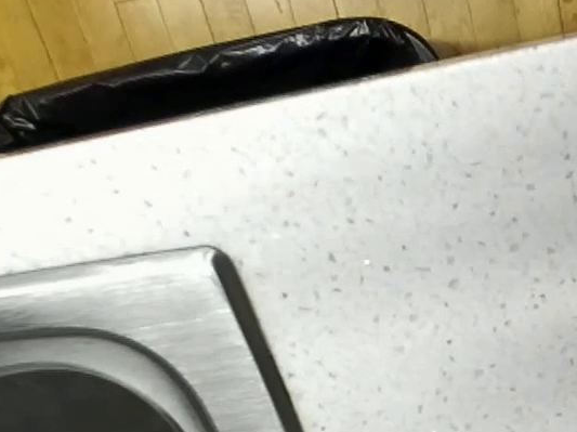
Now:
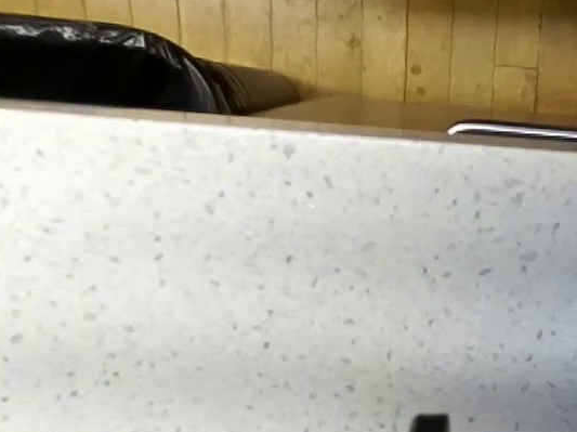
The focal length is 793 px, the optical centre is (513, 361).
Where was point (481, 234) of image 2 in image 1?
out of view
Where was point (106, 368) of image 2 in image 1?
[533, 292]
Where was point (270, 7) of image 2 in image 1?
out of view
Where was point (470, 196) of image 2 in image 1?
out of view
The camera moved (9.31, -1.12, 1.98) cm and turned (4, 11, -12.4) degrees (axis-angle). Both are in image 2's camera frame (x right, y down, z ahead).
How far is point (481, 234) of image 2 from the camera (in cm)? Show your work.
Match in image 1: out of view, so can't triangulate
Depth by eye ≈ 25.7 cm
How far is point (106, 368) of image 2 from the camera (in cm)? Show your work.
Match in image 1: (533, 292)
Lens distortion: small
Without the rotation = (533, 292) rotated by (-4, -11, 12.4) degrees = (389, 336)
Disparity in x = 389 − 106 = 283 px
Pixels from centre = 389 − 513 = -124 px
Depth = (focal length × move right − pixels from centre × move ahead) / disparity = (793 × 9.31 − (-124) × 1.98) / 283 = (7382.83 − (-245.52)) / 283 = 7628.35 / 283 = 27.0 cm
